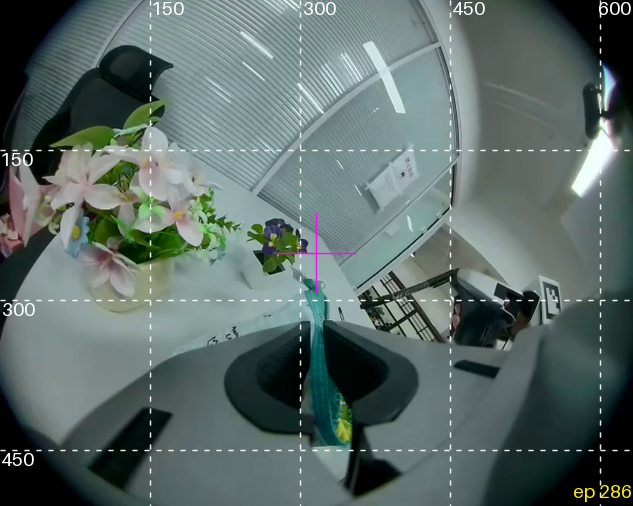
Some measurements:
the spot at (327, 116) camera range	574 millimeters
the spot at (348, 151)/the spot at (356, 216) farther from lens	the spot at (356, 216)
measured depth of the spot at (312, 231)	1054 millimeters
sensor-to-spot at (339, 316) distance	504 millimeters
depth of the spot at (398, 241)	1881 millimeters
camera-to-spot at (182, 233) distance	93 millimeters
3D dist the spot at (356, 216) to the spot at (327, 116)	736 millimeters
